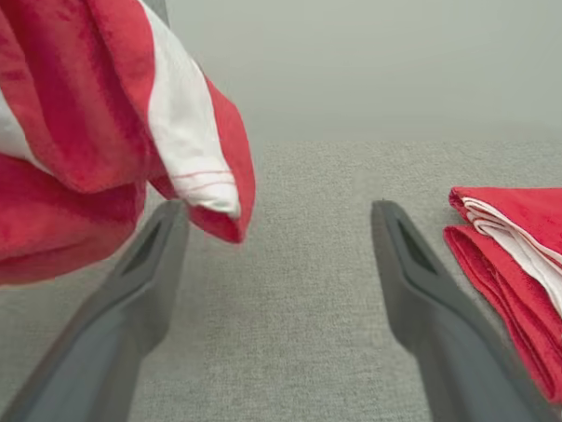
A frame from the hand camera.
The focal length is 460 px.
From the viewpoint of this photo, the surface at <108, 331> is 7.3 centimetres away.
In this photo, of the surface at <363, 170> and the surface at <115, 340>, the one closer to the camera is the surface at <115, 340>.
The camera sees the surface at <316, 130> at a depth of 78.2 centimetres.
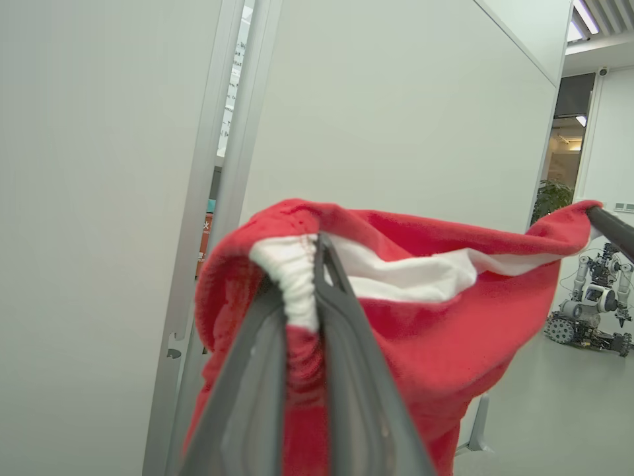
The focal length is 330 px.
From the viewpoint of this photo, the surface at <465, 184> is 78.5 centimetres away.
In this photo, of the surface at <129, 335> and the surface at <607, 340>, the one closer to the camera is the surface at <129, 335>.
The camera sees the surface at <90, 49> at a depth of 32.6 centimetres.
